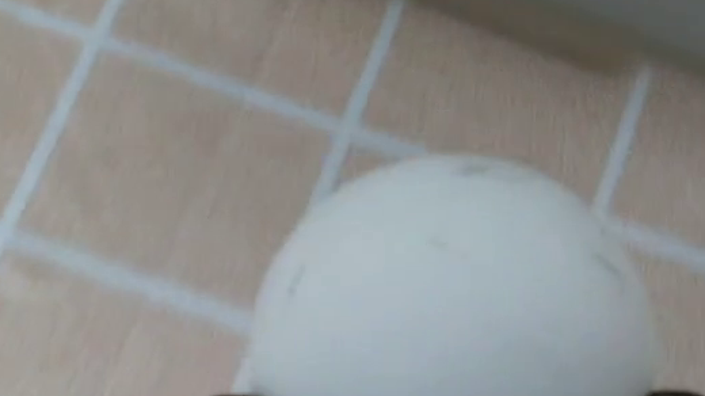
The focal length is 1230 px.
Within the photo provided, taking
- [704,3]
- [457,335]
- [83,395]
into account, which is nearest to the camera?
[457,335]

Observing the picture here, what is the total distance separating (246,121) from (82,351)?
0.159ft

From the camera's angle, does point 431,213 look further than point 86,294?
No

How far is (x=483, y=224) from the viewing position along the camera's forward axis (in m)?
0.106

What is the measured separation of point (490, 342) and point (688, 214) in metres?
0.129

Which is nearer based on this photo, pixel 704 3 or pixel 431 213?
pixel 431 213

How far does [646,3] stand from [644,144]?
0.094 metres

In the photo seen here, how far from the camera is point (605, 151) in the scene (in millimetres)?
221

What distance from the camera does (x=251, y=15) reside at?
8.85 inches

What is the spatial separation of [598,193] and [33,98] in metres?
0.102

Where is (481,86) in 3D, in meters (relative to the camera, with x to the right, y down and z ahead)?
(0.024, -0.020, 0.223)

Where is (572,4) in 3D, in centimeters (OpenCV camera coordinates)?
(2.4, -2.1, 13.1)

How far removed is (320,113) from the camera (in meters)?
0.221

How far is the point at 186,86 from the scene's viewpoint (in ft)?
0.725

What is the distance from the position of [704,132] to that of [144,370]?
108 mm

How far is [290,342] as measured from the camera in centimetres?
10.7

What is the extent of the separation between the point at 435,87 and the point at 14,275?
0.264 feet

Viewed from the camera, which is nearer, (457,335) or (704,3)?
(457,335)

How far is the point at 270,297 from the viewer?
113 millimetres

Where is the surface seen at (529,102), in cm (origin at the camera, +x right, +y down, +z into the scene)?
(3.2, -1.8, 22.3)

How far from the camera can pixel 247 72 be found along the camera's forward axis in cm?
22.2

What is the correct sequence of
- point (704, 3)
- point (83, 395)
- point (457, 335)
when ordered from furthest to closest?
point (83, 395) > point (704, 3) > point (457, 335)

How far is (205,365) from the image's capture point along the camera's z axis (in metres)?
0.209
